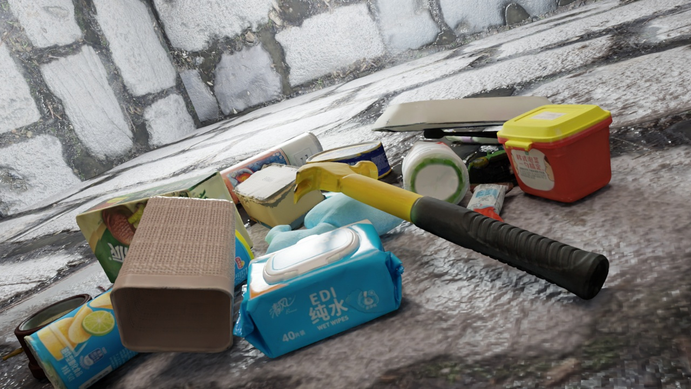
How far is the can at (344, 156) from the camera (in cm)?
79.7
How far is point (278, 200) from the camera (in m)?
0.698
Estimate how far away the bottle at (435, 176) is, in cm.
60.1
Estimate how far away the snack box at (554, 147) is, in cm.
48.3
